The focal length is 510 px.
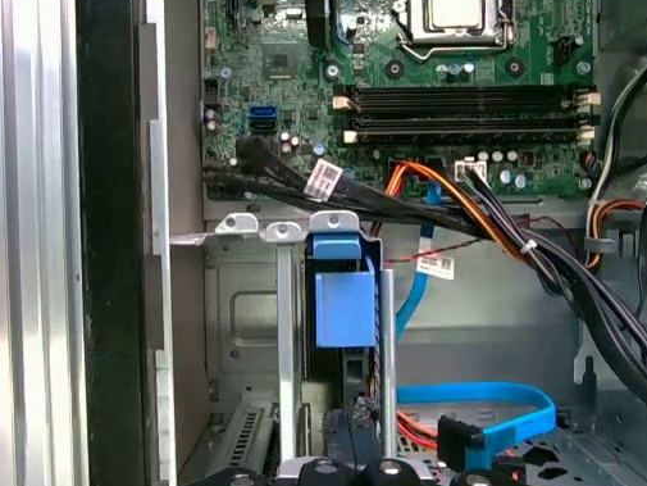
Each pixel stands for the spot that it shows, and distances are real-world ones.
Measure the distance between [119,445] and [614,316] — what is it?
22.2 cm

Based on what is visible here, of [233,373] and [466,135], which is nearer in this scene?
[466,135]

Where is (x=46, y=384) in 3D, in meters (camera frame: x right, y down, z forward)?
(-0.188, 0.096, 0.341)

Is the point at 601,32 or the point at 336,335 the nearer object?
the point at 336,335

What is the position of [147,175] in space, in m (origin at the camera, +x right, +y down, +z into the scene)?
(-0.058, -0.022, 0.165)

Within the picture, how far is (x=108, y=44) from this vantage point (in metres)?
0.158

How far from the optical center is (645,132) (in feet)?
1.068

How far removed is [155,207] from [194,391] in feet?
0.494

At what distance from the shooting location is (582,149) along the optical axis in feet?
1.044

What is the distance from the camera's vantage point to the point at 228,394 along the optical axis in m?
0.334

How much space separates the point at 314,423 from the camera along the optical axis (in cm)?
18.6

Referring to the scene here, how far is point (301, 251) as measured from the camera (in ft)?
0.613

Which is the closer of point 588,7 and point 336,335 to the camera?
point 336,335

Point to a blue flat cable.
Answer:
[523,430]

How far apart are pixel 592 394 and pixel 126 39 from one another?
0.338m

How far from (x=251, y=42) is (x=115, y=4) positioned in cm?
16.4

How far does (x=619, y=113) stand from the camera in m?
0.314

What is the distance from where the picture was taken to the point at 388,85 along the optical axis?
31.5 cm
